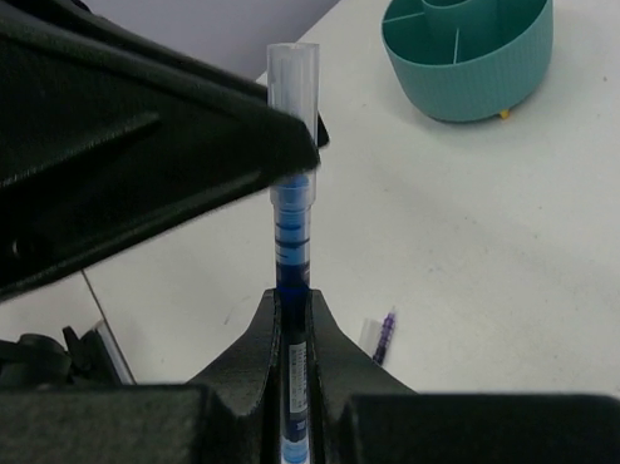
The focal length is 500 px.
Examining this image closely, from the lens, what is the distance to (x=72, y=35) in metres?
0.103

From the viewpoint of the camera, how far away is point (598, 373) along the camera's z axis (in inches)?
13.69

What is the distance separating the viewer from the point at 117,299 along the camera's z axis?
580 millimetres

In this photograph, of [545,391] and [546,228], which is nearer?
[545,391]

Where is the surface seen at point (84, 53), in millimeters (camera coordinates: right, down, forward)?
(-47, -37, 101)

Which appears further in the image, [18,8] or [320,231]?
[320,231]

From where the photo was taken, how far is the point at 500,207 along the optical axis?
1.438 feet

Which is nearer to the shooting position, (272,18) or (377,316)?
(377,316)

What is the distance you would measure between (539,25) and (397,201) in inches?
7.51

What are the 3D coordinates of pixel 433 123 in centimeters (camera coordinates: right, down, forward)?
(12.8, -11.3, 51.4)

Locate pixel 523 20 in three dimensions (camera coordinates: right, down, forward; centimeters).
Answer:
(18.9, -18.6, 43.5)

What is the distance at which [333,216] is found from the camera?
1.669 ft

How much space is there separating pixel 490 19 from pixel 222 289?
0.362 metres

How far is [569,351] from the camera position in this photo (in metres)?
0.361

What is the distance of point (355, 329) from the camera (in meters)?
0.438

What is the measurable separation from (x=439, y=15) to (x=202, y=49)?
1.138ft

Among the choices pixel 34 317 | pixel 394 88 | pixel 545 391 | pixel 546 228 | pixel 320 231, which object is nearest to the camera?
pixel 545 391

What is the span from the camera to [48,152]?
0.109 meters

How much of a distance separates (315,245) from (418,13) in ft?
0.819

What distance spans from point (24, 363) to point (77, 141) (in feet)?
1.199

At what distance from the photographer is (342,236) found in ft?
1.616

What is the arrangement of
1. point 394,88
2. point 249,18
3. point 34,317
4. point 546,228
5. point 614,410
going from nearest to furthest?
point 614,410 < point 546,228 < point 394,88 < point 34,317 < point 249,18

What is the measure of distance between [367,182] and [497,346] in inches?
8.22
